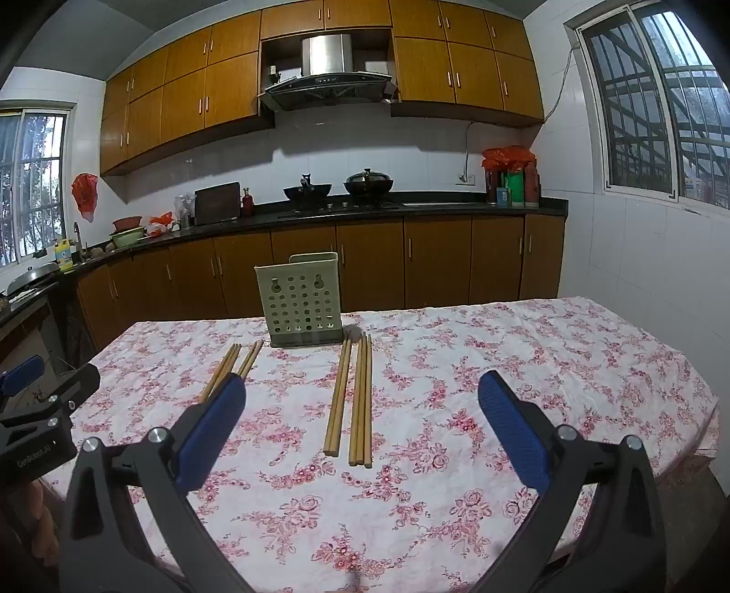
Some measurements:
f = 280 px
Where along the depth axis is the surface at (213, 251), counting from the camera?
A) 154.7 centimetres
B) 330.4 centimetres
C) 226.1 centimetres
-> A)
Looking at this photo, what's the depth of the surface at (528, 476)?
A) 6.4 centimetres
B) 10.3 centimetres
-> A)
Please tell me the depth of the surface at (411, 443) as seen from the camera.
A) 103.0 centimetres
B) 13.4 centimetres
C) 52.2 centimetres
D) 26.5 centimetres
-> D)
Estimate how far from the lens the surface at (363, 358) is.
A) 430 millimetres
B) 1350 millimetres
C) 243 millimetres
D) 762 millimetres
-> A)
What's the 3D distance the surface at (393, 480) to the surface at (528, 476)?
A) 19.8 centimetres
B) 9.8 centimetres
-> A)
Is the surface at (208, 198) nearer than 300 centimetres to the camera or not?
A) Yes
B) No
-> A)
